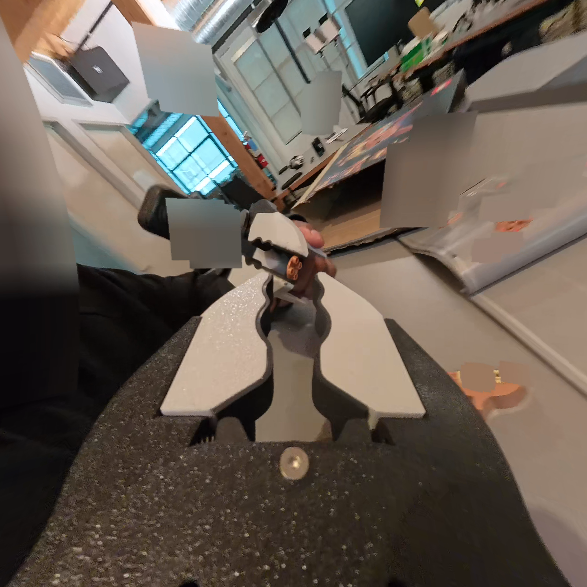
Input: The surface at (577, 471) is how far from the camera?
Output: It's about 0.115 metres away.
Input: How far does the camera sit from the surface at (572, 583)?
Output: I'd estimate 0.097 metres.
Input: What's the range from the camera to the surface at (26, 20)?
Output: Around 2.073 metres.
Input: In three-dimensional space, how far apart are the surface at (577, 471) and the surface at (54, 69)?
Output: Straight line: 4.720 metres.
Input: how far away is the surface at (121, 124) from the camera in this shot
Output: 3.375 metres or so.
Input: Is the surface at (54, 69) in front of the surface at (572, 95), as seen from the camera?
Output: no
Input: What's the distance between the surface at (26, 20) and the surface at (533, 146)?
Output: Around 3.757 metres, point to point.
